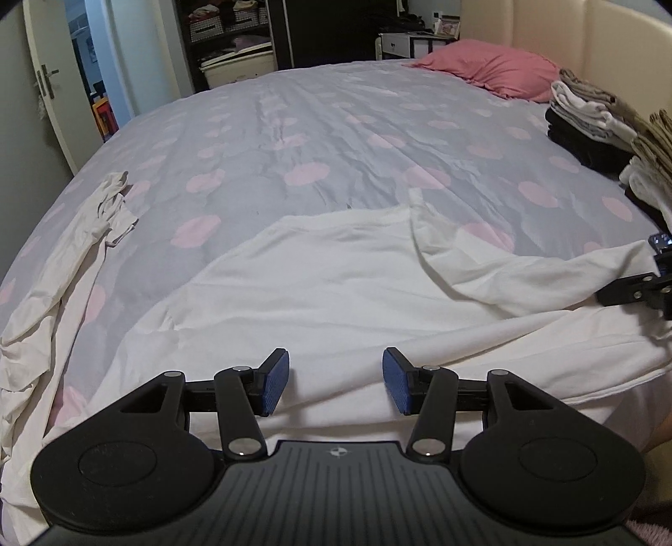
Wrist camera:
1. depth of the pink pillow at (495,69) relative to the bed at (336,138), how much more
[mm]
approximately 289 mm
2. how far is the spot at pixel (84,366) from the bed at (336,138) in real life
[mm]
approximately 540 mm
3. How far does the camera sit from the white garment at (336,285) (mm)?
approximately 257 mm
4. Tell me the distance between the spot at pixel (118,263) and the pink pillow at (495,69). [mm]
approximately 1242 mm
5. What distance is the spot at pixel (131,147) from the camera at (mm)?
approximately 765 mm
